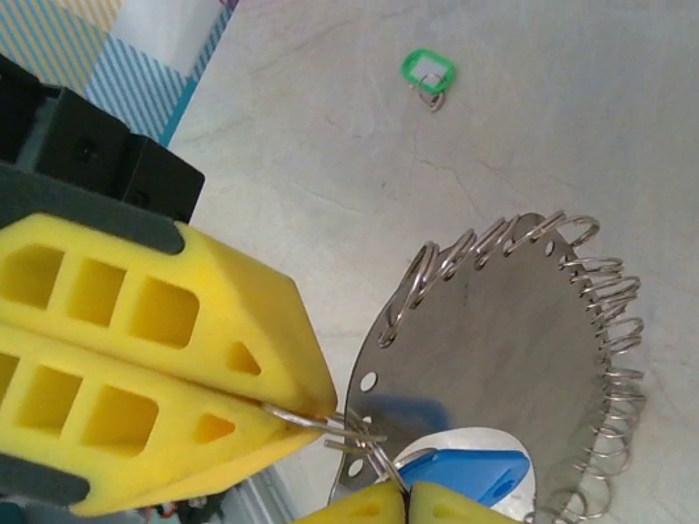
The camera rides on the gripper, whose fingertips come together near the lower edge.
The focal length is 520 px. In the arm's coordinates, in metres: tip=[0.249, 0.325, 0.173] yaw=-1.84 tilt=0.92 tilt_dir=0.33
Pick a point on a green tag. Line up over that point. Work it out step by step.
Green tag: pixel (426, 68)
Where the gripper would land: (636, 475)
Error right in the image ~ -0.095 m
Error up in the image ~ 0.249 m
Image right, in the arm's axes = (cos(yaw), sin(yaw)) = (cos(-1.84), sin(-1.84)) = (-0.266, -0.964)
Image up, in the arm's axes = (-sin(yaw), cos(yaw)) = (0.964, -0.266)
Move = error right * image right + error up * image up = -0.095 * (-0.266, -0.964) + 0.249 * (0.964, -0.266) = (0.265, 0.025) m
Goal = tip + move = (0.249, 0.325) + (0.265, 0.025) = (0.514, 0.350) m
Length of the move = sqrt(0.265**2 + 0.025**2) = 0.266 m
Lined up already (within 0.02 m)? 0.266 >= 0.02, so no
